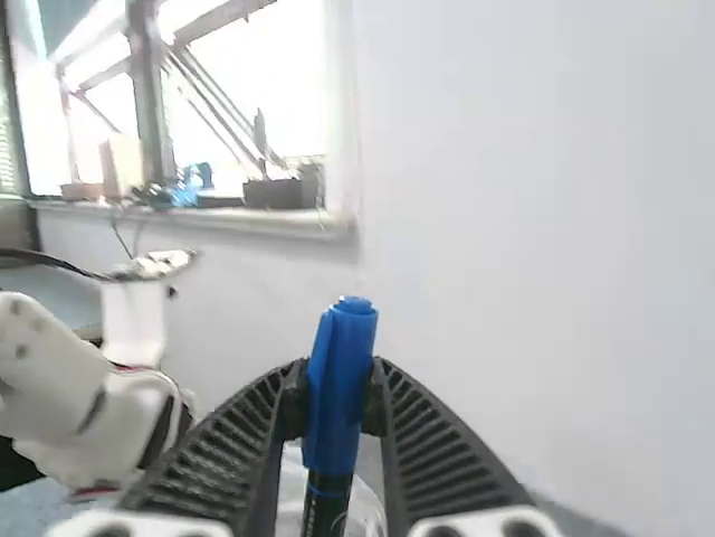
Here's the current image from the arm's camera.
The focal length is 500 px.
farther from viewpoint the pen seen at 337,382 vs the surface at 685,307: The surface at 685,307.
the surface at 676,347 distance from lens: 43.3 cm.
the surface at 696,158 vs the surface at 296,195 closest: The surface at 696,158.
the surface at 17,512 → the pen seen at 337,382 length: 57.2 cm.
distance the surface at 267,361 to the surface at 676,347: 62.3 cm.
depth at the surface at 267,361: 86.8 cm.
estimated depth of the surface at 394,227: 61.6 cm.
measured depth of the surface at 17,512: 51.1 cm.
